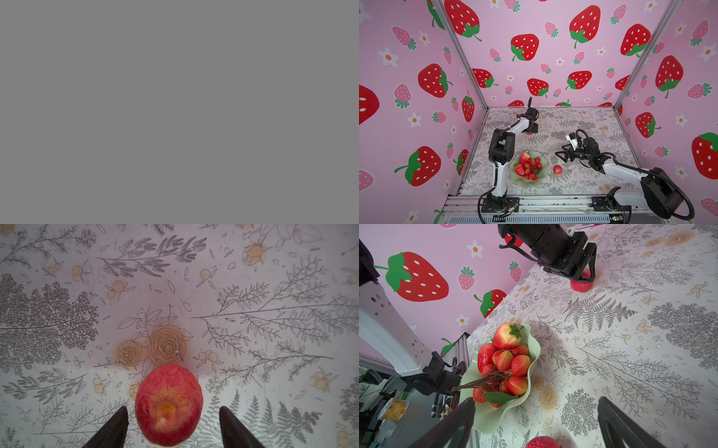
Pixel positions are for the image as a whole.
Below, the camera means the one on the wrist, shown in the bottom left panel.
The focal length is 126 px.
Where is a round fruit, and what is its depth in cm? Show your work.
Position in the image: (169, 399)
Edge pixels: (136, 397), (201, 413)
Size in the image = sqrt((201 - 136)**2 + (413 - 397)**2) = 67 px
Physical size ~ 4.9 cm
Depth = focal length * physical size / size in the image = 126 * 4.9 / 67 = 9.2 cm
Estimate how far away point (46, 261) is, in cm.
13.5
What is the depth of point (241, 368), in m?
0.127
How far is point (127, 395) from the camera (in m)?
0.138
